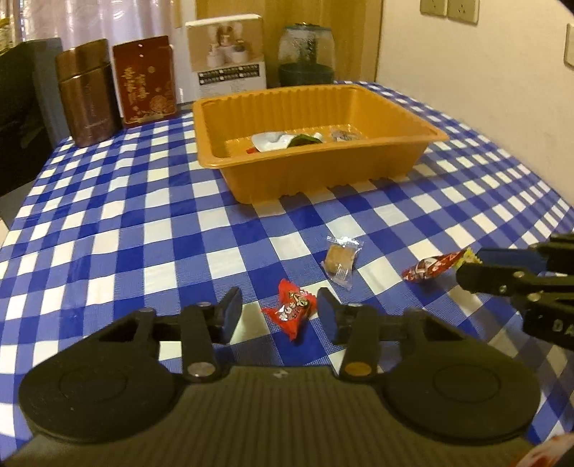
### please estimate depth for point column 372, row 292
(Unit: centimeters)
Close to 18.9 centimeters.

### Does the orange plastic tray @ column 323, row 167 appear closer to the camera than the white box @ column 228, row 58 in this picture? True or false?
true

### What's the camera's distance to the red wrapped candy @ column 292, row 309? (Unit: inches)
Roughly 6.3 inches from the viewpoint.

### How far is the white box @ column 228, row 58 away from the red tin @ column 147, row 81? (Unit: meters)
The distance is about 0.154 meters.

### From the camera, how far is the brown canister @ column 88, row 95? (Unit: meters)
About 0.341 meters from the camera.

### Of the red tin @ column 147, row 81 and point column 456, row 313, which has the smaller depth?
point column 456, row 313

